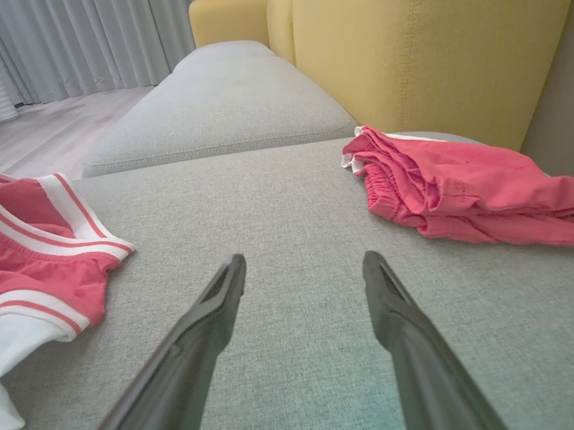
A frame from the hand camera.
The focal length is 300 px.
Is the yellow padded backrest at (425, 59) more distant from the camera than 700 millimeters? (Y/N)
N
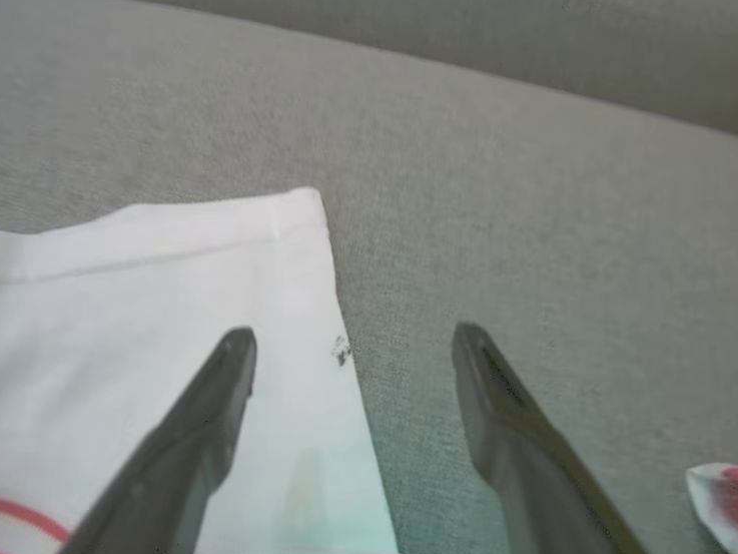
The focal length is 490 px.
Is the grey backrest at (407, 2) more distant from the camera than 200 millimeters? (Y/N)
Y
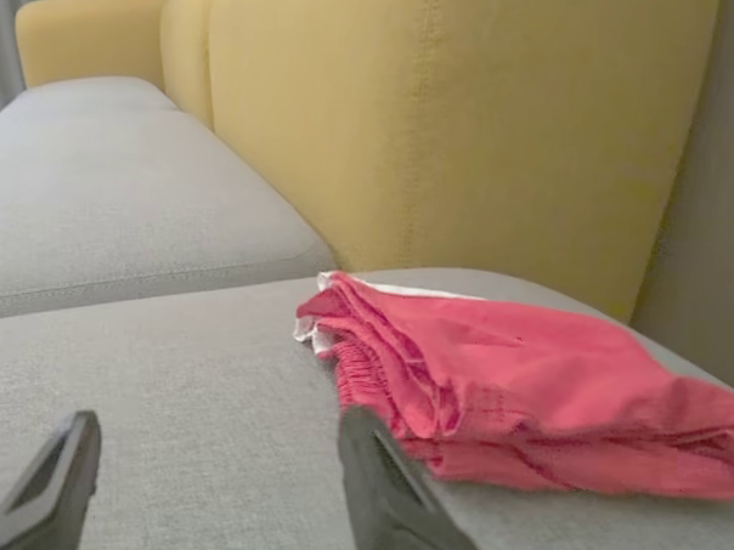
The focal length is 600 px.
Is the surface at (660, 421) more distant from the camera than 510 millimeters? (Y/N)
N
